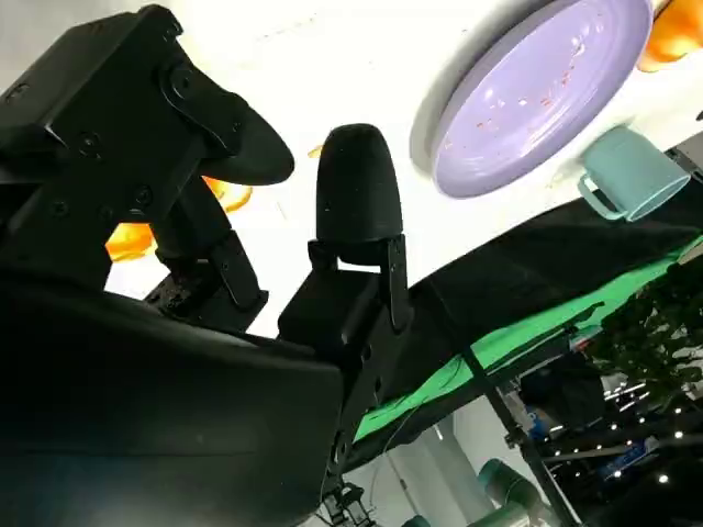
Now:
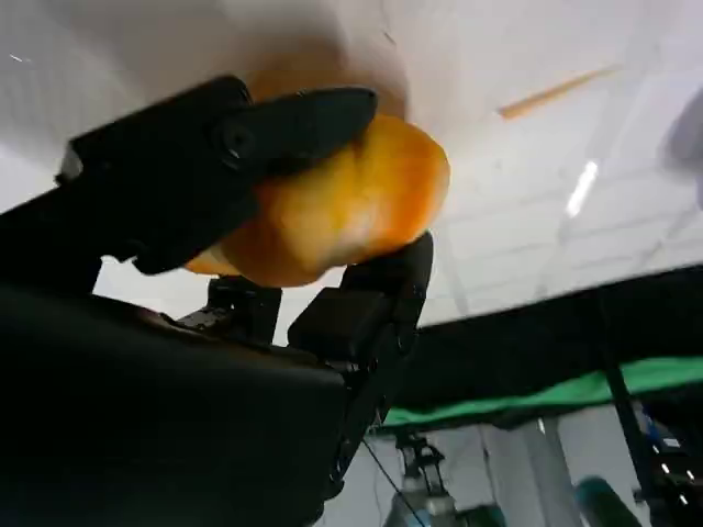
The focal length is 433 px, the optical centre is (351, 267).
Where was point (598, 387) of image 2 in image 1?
[461, 370]
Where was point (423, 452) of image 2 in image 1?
[343, 492]
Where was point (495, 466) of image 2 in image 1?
[413, 488]
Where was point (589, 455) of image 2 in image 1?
[483, 445]
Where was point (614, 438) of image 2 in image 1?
[497, 424]
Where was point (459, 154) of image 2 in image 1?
[294, 184]
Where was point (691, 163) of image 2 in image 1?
[435, 171]
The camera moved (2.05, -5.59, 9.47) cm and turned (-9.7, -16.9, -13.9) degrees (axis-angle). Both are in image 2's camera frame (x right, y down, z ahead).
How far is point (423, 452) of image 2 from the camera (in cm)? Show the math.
In image 1: (343, 492)
Lens distortion: small
With the camera's turn undone = (343, 492) rotated by (9.7, 16.9, 13.9) degrees = (425, 417)
Disparity in y = 417 − 452 = -35 px
Pixels from centre = 417 − 267 = 150 px
Depth = (focal length × move down − pixels from centre × move ahead) ÷ disparity = (433 × (-5.59) − 150 × 9.47) ÷ (-35) = (-2420.47 − 1420.5) ÷ (-35) = -3840.97 ÷ (-35) = 109.7 cm
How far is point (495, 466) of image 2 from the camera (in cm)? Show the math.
In image 1: (413, 488)
Lens distortion: small
With the camera's turn undone = (413, 488) rotated by (9.7, 16.9, 13.9) degrees = (494, 438)
Disparity in y = 438 − 466 = -28 px
Pixels from centre = 438 − 267 = 171 px
Depth = (focal length × move down − pixels from centre × move ahead) ÷ disparity = (433 × (-5.59) − 171 × 9.47) ÷ (-28) = (-2420.47 − 1619.37) ÷ (-28) = -4039.84 ÷ (-28) = 144.3 cm
